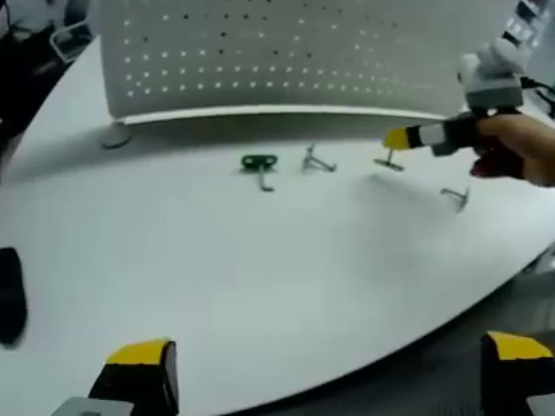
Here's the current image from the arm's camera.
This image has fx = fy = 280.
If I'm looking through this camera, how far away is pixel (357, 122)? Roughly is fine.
about 0.46 metres
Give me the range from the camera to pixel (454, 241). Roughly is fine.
about 0.31 metres
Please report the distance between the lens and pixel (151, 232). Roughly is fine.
about 0.27 metres
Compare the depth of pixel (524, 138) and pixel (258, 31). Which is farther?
pixel (258, 31)
